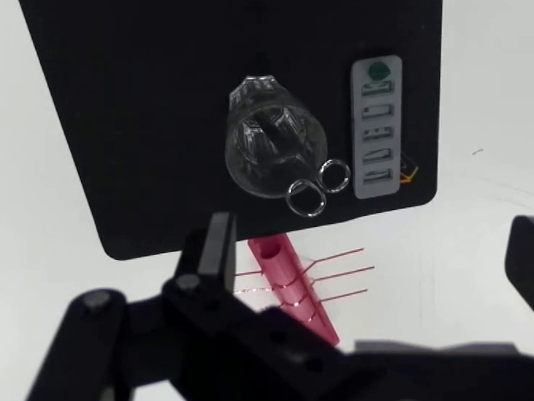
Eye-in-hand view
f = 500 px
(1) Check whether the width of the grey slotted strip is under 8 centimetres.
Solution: yes
